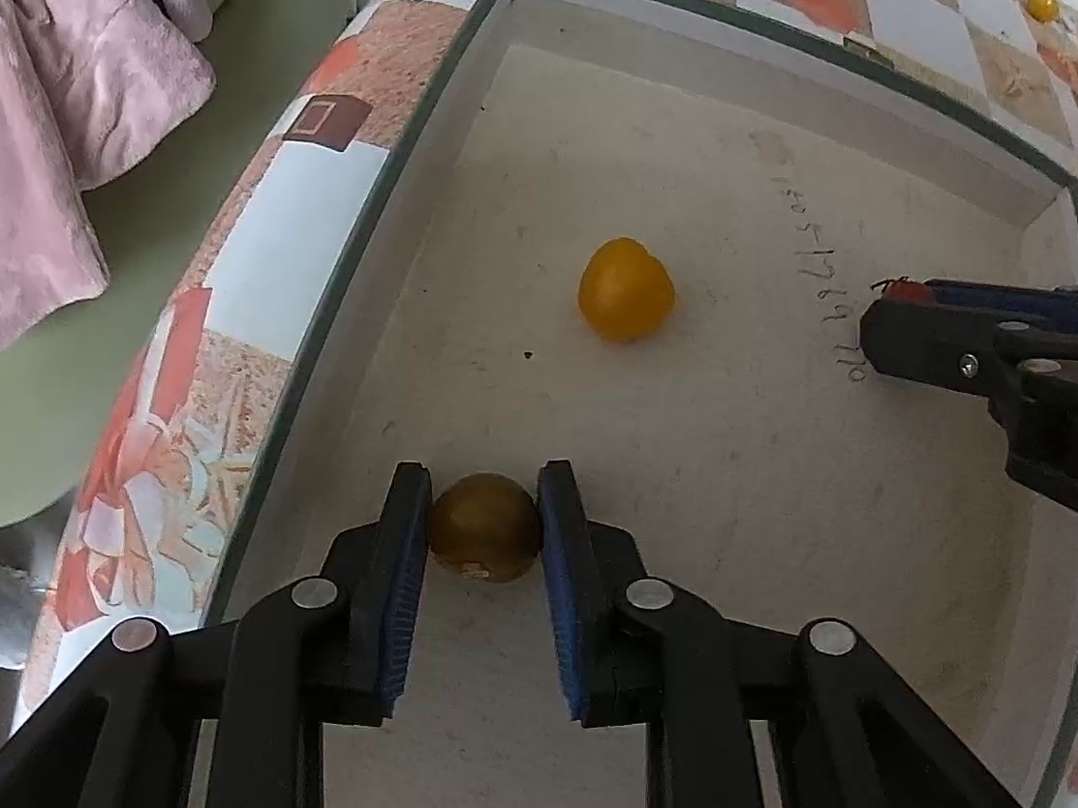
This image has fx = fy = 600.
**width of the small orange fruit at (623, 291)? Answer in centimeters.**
roughly 2 cm

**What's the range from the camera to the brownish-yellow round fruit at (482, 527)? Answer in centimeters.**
roughly 11 cm

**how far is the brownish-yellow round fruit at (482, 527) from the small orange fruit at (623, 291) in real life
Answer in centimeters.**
roughly 6 cm

